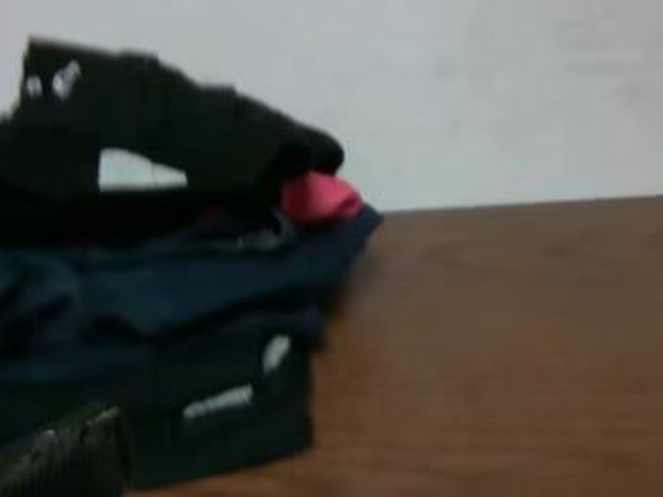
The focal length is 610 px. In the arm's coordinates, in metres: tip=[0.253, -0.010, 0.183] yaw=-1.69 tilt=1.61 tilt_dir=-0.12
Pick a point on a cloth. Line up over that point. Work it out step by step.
Cloth: at (321, 198)
Going straight down, the gripper lands: below the picture
Gap right in the picture ≈ -0.071 m
Gap up in the picture ≈ 0.320 m
Picture right, in the arm's axes = (cos(yaw), sin(yaw)) = (cos(-1.69), sin(-1.69)) = (-0.119, -0.993)
Picture up, in the arm's axes = (-sin(yaw), cos(yaw)) = (0.993, -0.119)
Move = gap right · picture right + gap up · picture up = -0.071 · (-0.119, -0.993) + 0.320 · (0.993, -0.119) = (0.326, 0.032) m
New position = tip + move = (0.253, -0.010) + (0.326, 0.032) = (0.579, 0.022) m
Distance to move = √(0.326² + 0.032²) = 0.328 m
Lined up before the move (within 0.02 m)? 0.328 ≥ 0.02, so no
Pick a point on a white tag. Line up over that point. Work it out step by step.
White tag: at (127, 170)
Going straight down, the gripper lands: below the picture
Gap right in the picture ≈ -0.171 m
Gap up in the picture ≈ 0.259 m
Picture right, in the arm's axes = (cos(yaw), sin(yaw)) = (cos(-1.69), sin(-1.69)) = (-0.119, -0.993)
Picture up, in the arm's axes = (-sin(yaw), cos(yaw)) = (0.993, -0.119)
Move = gap right · picture right + gap up · picture up = -0.171 · (-0.119, -0.993) + 0.259 · (0.993, -0.119) = (0.278, 0.139) m
New position = tip + move = (0.253, -0.010) + (0.278, 0.139) = (0.531, 0.129) m
Distance to move = √(0.278² + 0.139²) = 0.311 m
Lined up before the move (within 0.02 m)? 0.311 ≥ 0.02, so no
